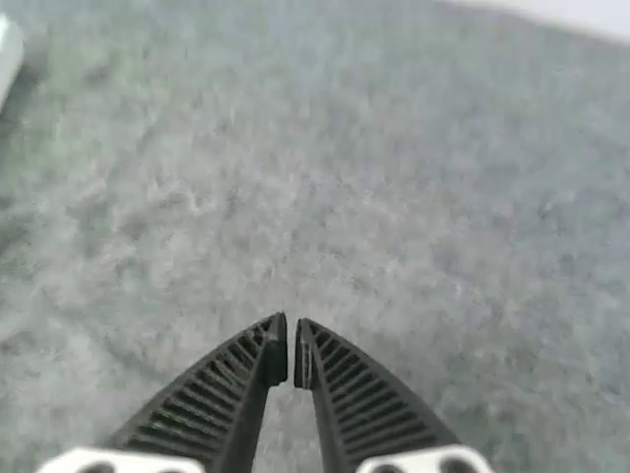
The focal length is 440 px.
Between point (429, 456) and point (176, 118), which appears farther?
point (176, 118)

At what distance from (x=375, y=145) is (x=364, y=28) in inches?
4.34

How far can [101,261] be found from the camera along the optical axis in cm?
21.3

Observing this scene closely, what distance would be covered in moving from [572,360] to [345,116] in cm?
18.1

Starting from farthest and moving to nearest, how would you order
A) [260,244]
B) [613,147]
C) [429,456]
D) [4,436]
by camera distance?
[613,147]
[260,244]
[4,436]
[429,456]

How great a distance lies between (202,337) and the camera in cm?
20.0

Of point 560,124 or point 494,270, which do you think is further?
point 560,124

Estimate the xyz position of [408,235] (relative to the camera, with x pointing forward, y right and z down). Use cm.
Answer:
(23.7, 4.5, -0.1)

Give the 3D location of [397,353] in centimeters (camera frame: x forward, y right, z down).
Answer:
(20.5, 3.4, 5.4)

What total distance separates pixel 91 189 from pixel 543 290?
0.786ft

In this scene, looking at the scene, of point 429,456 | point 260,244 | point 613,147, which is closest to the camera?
point 429,456

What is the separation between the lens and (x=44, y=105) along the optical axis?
25.5cm

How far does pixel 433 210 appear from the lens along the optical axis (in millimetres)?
246

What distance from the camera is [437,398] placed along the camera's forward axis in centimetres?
19.7

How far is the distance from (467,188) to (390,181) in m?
0.045

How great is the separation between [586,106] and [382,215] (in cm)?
17.9

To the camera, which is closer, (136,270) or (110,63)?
(136,270)

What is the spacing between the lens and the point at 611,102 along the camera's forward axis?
12.26 inches

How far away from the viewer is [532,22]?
349 mm

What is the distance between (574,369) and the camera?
21.0 centimetres

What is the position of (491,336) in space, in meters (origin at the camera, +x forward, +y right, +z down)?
(0.214, 0.081, 0.048)

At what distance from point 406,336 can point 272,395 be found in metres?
0.067

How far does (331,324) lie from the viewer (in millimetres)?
209
